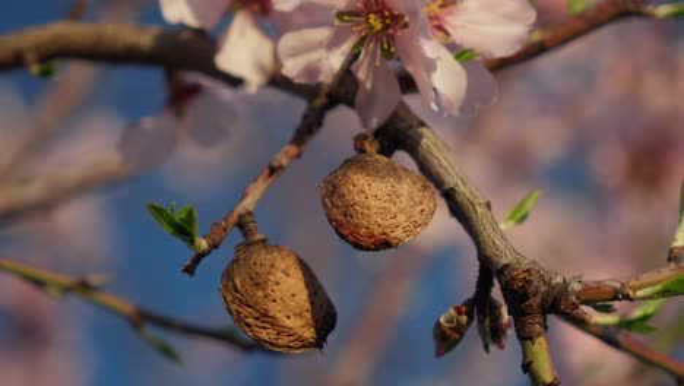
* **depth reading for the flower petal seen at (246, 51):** 38.1 cm
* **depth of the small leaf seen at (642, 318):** 32.4 cm
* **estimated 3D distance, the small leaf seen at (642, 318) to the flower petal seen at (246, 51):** 13.2 cm
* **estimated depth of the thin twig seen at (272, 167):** 30.9 cm
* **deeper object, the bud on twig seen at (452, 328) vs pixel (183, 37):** pixel (183, 37)
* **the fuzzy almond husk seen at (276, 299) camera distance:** 27.8 cm
